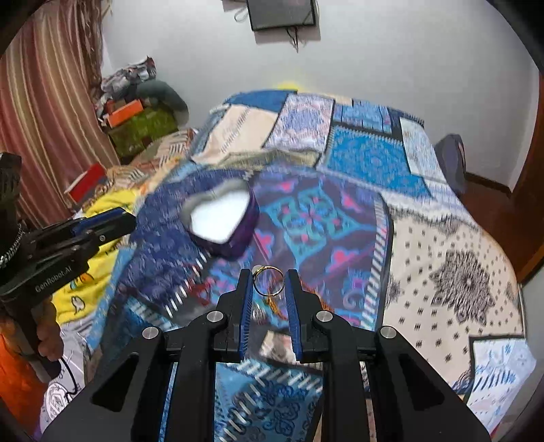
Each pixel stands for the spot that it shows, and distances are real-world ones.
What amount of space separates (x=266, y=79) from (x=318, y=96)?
778 mm

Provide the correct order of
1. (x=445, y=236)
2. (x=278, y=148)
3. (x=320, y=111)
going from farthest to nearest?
(x=320, y=111) > (x=278, y=148) > (x=445, y=236)

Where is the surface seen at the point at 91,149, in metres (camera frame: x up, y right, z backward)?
(0.637, -1.455, -1.222)

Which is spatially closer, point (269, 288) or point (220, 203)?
point (269, 288)

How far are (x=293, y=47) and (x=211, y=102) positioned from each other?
2.494 ft

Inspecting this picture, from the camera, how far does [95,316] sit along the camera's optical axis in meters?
0.212

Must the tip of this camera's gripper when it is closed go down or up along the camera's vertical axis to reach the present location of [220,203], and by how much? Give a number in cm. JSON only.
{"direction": "up", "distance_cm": 6.5}

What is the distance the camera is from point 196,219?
265 mm

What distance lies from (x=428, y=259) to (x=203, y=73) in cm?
168.9

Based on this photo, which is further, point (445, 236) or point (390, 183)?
point (390, 183)

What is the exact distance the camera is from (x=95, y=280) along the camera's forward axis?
14.11 inches

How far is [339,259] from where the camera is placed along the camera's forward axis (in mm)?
220

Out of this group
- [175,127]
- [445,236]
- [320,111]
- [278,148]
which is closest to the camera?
[445,236]

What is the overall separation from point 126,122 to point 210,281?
156.0 cm

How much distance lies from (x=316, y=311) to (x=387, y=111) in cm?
74.2

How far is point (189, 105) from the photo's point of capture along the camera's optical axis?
57.28 inches

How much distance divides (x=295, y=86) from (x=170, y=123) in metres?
1.057

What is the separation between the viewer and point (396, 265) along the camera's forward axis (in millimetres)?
203

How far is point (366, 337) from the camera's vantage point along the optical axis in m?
0.064

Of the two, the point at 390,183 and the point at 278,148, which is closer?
the point at 390,183

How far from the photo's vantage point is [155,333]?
64 mm

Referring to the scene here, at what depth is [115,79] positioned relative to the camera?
1.026 meters

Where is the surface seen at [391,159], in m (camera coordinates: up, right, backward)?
(0.169, 0.329, -0.457)

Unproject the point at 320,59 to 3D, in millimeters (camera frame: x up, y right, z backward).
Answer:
(1023, 345, -968)

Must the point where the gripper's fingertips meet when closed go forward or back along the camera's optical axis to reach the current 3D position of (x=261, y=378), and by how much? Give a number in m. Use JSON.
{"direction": "forward", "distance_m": 0.021}

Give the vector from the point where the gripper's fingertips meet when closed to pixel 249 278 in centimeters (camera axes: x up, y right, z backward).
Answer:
(0.9, -0.9, 2.3)

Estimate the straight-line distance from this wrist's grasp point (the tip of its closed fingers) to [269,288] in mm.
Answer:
96
